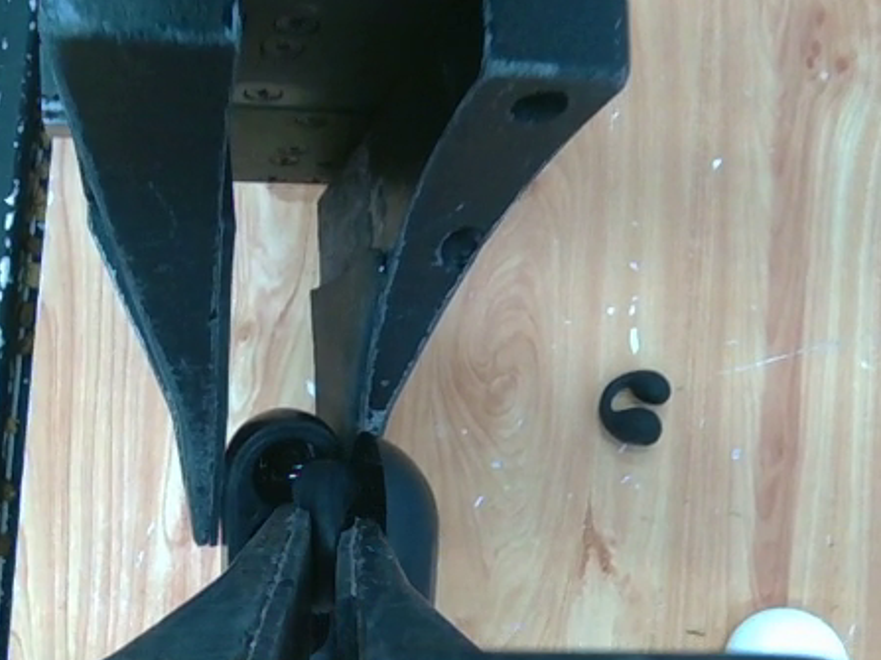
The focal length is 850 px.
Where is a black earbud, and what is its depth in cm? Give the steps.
Position in the image: (631, 424)
Edges: (624, 441), (642, 371)
Apparent size = sqrt((642 - 624)^2 + (441 - 371)^2) = 72 px
Real size ≈ 2.5 cm
Distance from the camera = focal length * real size / apparent size = 850 * 2.5 / 72 = 29.5 cm
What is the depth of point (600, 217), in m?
0.299
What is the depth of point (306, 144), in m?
0.160
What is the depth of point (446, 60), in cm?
11.4
